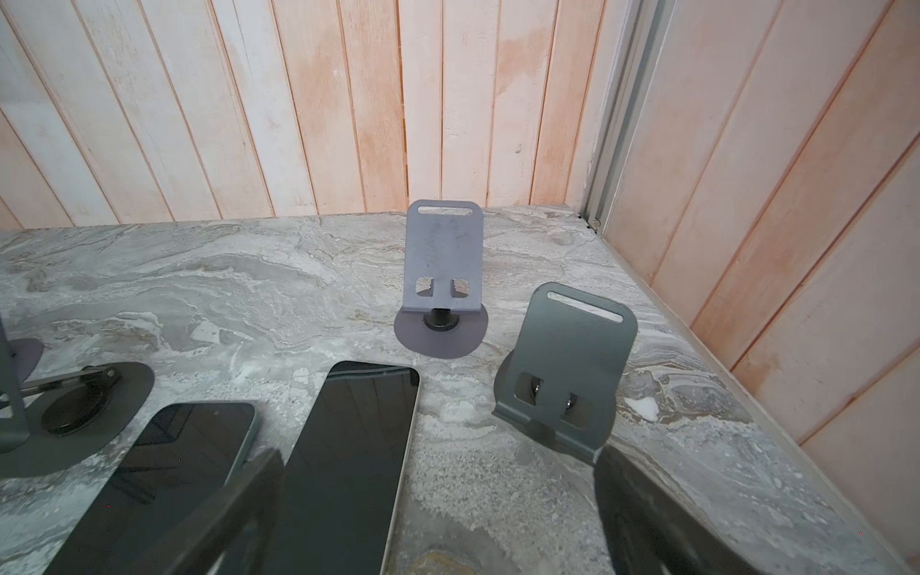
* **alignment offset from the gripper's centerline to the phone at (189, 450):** 0.153 meters left / 0.092 meters down
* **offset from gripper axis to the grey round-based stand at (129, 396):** 0.226 meters left / 0.092 meters down
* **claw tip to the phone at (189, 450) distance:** 0.194 meters
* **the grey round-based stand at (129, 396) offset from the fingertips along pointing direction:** 0.118 meters
